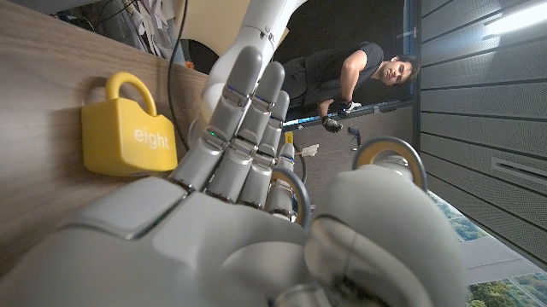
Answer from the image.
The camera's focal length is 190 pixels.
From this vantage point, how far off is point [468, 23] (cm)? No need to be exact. about 133 centimetres
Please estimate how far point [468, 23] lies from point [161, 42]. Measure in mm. about 2111 millimetres
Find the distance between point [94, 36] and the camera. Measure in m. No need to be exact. about 0.15 metres
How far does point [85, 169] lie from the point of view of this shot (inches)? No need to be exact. about 5 inches
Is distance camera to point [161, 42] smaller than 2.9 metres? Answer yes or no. yes
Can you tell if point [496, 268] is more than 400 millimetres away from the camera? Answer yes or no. yes
